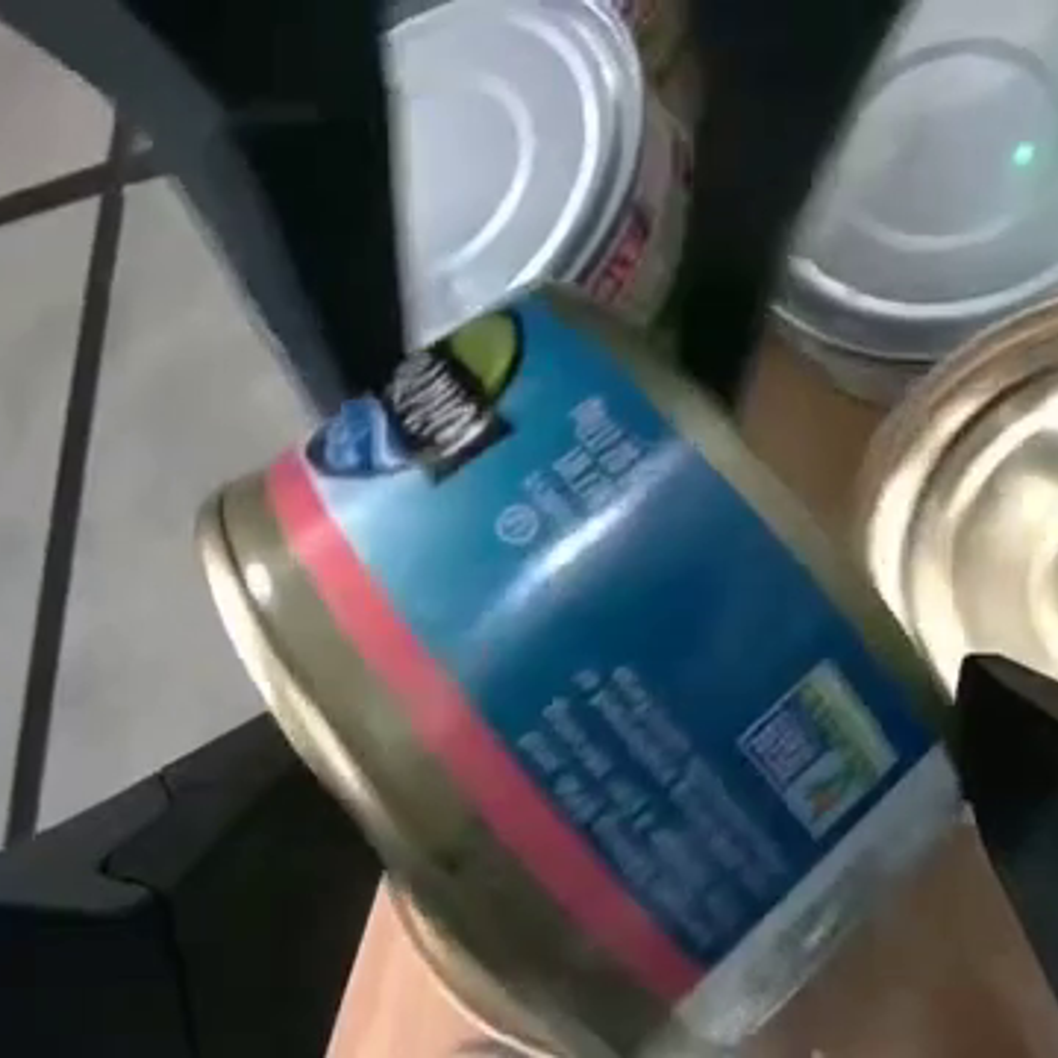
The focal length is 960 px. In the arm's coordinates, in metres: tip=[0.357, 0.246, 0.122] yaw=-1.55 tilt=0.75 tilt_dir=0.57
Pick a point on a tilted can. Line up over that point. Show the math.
Tilted can: pixel (601, 692)
Where the gripper would land: (694, 702)
Offset right in the image: about 0.004 m
Offset up in the image: about -0.002 m
Image right, in the arm's axes = (cos(yaw), sin(yaw)) = (cos(-1.55), sin(-1.55)) = (0.021, -1.000)
Image up, in the arm's axes = (-sin(yaw), cos(yaw)) = (1.000, 0.021)
Move = offset right * image right + offset up * image up = 0.004 * (0.021, -1.000) + (-0.002) * (1.000, 0.021) = (-0.002, -0.004) m
New position = tip + move = (0.357, 0.246) + (-0.002, -0.004) = (0.355, 0.242) m
Distance to move = sqrt((-0.002)^2 + (-0.004)^2) = 0.004 m
Lined up before moving (within 0.02 m)? 0.004 < 0.02, so yes
